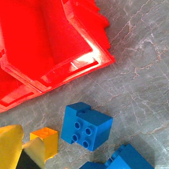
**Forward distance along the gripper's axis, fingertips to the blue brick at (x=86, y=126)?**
About 5.9 cm

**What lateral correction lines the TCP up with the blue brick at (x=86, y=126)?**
1.4 cm left

